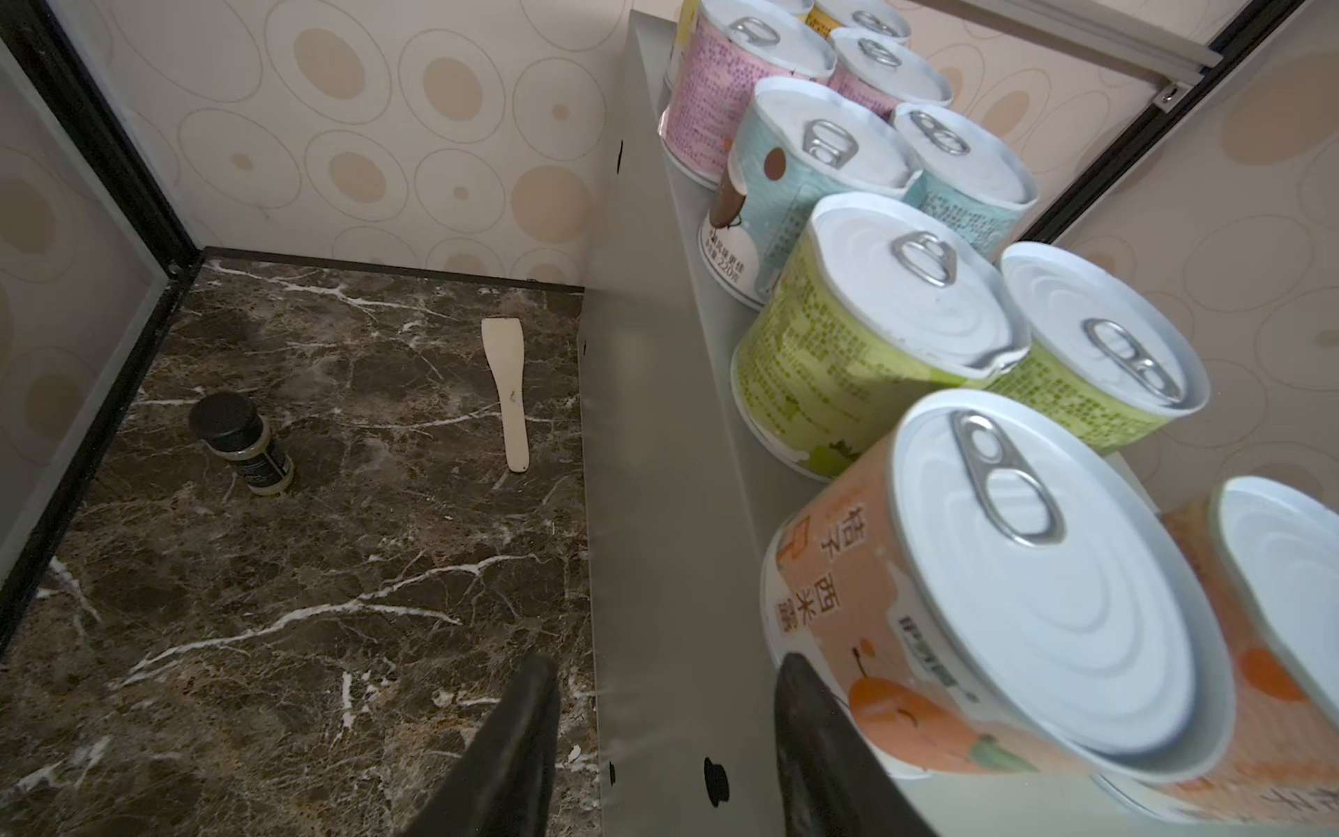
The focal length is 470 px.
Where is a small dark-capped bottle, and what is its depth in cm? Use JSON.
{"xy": [230, 425], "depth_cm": 36.2}
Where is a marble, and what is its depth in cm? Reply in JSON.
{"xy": [262, 658], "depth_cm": 37.6}
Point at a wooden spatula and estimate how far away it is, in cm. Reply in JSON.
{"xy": [504, 344], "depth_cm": 59.9}
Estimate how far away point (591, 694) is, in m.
0.424
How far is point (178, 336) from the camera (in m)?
0.495
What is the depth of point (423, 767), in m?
0.367
